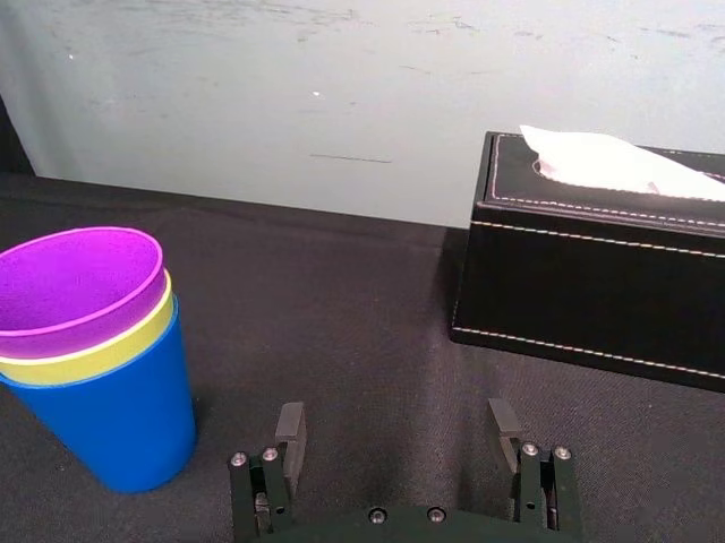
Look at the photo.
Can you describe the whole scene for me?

On a dark cloth-covered surface, a nested stack of purple, yellow and blue cups leans on the left, and a black tissue box with light stitching sits on the right with a white tissue sticking out. A scuffed pale grey panel stands behind them. The two open fingers of a gripper reach in from the bottom edge.

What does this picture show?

A robot gripper is open over a dark surface holding a stack of colorful cups and a black tissue box, in front of a scuffed grey panel.

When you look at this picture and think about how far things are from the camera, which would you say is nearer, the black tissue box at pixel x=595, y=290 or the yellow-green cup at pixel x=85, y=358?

The yellow-green cup

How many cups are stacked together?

Three cups

